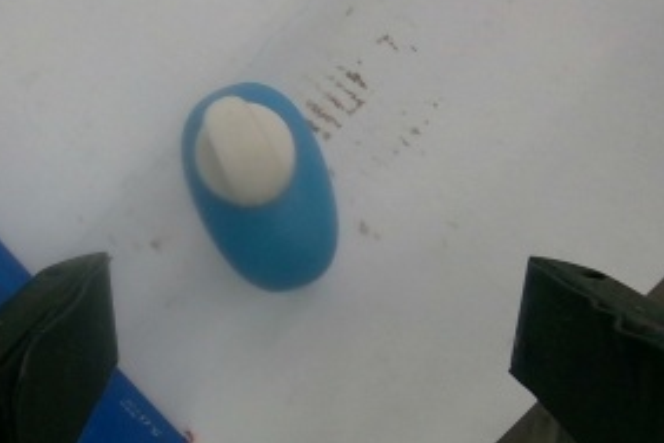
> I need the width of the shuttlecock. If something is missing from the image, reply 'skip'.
skip
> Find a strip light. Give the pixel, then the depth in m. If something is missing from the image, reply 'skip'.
skip
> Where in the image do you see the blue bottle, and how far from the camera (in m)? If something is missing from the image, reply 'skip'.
264,187, 0.167 m
